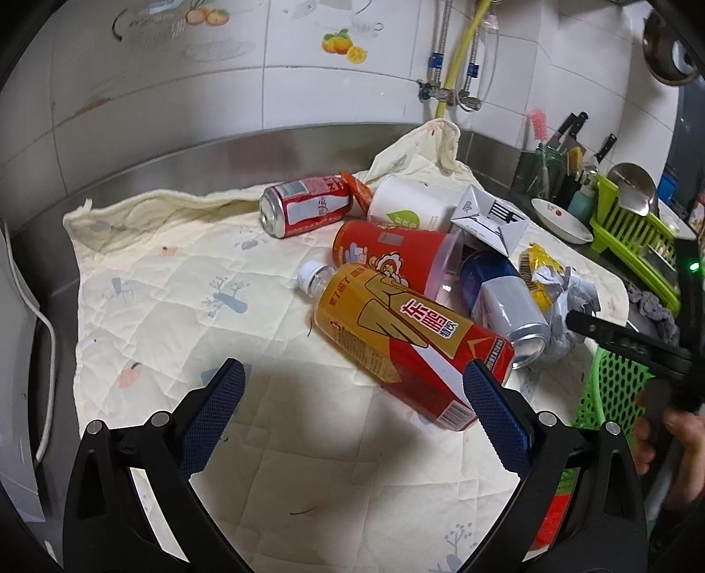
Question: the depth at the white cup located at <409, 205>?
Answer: 26.6 cm

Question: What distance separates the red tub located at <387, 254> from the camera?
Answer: 23.3 cm

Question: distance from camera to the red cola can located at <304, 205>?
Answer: 30.8 cm

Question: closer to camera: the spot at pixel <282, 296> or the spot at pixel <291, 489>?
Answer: the spot at pixel <291, 489>

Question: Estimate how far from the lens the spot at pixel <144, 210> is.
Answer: 25.7 cm

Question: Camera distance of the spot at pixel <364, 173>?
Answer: 49.2 cm

